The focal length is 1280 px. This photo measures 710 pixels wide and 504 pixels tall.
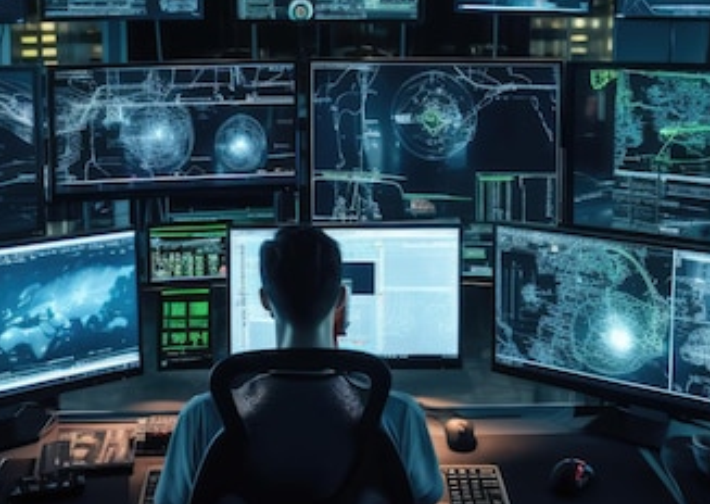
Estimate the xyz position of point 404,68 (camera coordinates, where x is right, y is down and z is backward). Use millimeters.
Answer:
(136, -503, -3535)

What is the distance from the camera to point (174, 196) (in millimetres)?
3571

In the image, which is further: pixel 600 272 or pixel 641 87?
pixel 641 87

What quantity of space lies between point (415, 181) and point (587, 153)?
0.48 meters

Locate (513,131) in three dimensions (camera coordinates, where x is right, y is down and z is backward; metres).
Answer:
(0.44, -0.33, -3.60)

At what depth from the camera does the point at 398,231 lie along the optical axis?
310cm

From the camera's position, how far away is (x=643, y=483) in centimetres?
276

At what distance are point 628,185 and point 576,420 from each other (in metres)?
0.76

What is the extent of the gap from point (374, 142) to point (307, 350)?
5.20ft

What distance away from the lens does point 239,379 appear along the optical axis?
214 cm

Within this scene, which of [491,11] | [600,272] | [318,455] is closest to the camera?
[318,455]

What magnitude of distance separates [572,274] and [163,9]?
267 centimetres

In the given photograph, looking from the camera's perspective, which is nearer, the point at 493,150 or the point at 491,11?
the point at 493,150

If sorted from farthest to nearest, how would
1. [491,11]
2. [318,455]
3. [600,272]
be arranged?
[491,11] → [600,272] → [318,455]

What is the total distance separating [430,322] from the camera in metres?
3.12

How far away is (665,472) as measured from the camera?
282cm

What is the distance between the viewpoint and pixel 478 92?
356 centimetres

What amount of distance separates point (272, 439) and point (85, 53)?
7.75 metres

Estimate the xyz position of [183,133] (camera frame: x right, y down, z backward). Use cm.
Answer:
(-48, -33, -355)

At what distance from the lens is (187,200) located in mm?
3969

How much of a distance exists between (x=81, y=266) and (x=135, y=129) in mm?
671

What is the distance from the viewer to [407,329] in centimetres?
312

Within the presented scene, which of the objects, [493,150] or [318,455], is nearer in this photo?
[318,455]
